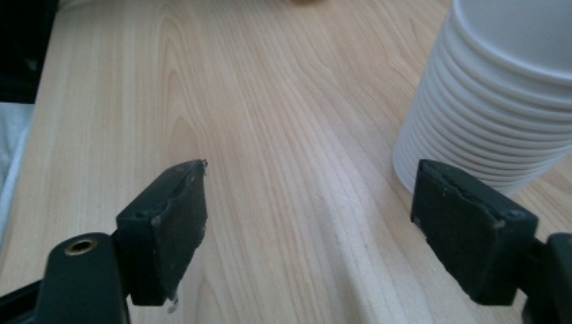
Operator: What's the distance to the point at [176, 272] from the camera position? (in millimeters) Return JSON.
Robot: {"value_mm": 75}
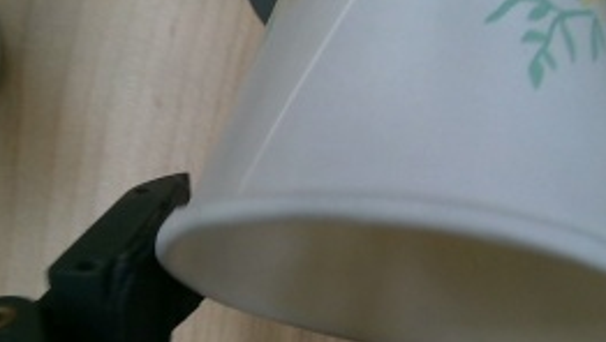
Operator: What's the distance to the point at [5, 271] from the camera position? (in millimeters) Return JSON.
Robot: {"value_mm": 151}
